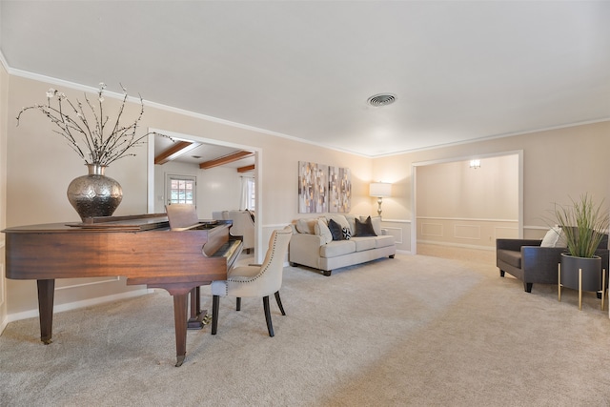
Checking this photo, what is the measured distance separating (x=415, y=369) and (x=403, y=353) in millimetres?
192

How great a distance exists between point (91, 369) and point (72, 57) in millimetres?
2555

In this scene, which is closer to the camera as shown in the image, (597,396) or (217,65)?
(597,396)

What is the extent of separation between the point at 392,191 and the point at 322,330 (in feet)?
15.0

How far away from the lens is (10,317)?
94.0 inches

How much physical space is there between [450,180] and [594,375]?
609 centimetres

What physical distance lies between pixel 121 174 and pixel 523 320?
4543 millimetres

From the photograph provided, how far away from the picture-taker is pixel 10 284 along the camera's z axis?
2414 millimetres

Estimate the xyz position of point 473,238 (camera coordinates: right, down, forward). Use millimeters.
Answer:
(4397, 922, 6562)

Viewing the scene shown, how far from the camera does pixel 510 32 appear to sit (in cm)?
186

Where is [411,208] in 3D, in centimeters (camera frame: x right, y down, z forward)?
(246, 11, 580)

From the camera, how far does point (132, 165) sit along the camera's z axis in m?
3.07

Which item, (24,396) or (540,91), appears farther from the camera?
(540,91)

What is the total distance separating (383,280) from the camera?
3715 mm

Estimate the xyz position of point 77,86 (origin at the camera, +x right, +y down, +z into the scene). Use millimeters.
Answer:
(-2460, -1268, 2717)

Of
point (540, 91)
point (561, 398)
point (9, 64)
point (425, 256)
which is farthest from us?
point (425, 256)

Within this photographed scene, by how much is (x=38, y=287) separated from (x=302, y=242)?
126 inches

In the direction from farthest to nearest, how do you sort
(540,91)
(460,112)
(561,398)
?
(460,112), (540,91), (561,398)

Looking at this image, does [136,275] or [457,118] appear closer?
[136,275]

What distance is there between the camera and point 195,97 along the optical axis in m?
3.06

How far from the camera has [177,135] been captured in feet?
11.3

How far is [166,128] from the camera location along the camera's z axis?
3338mm

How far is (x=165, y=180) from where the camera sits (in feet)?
25.2
